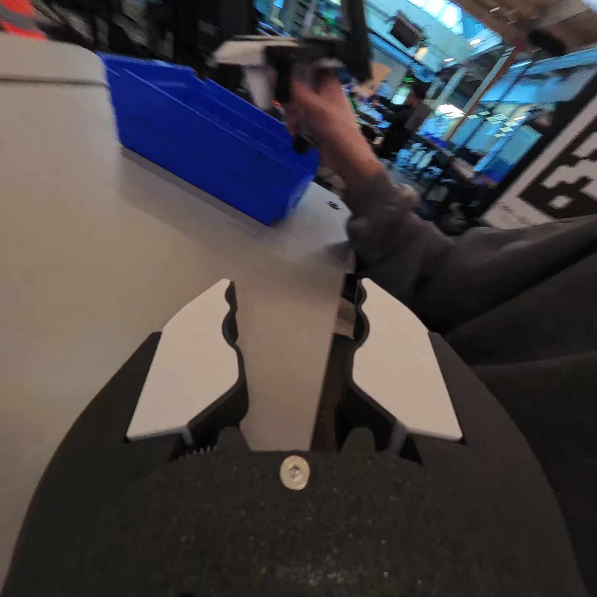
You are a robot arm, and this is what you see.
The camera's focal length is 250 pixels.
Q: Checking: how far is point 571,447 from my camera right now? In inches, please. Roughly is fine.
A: 7 in
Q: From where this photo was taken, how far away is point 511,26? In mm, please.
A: 4171 mm
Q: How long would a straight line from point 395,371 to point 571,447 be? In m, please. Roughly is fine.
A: 0.22 m
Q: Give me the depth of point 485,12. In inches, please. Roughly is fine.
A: 165 in
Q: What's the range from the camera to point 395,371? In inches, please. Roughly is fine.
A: 3 in
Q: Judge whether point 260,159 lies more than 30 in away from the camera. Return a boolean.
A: false
